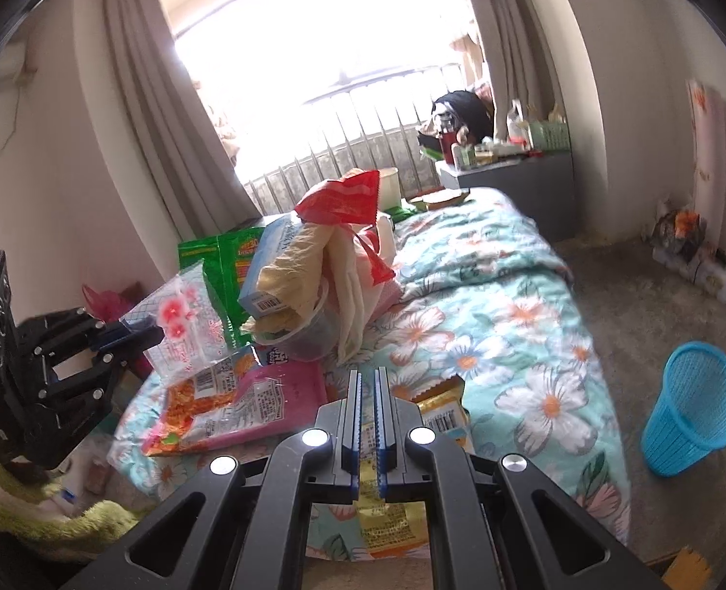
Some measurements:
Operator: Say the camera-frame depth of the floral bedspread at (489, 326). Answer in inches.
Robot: The floral bedspread at (489, 326) sits about 9.9 in away.
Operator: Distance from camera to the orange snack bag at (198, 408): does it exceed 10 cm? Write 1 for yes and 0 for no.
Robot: 1
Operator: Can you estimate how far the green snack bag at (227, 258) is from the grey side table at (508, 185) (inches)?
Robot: 42.4 in or so.
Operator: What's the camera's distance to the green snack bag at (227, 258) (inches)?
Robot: The camera is 16.7 in from the green snack bag at (227, 258).
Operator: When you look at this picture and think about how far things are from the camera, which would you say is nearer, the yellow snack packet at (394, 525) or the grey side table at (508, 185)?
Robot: The yellow snack packet, I think.
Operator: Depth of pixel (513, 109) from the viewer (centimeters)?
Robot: 104.5 cm or so.
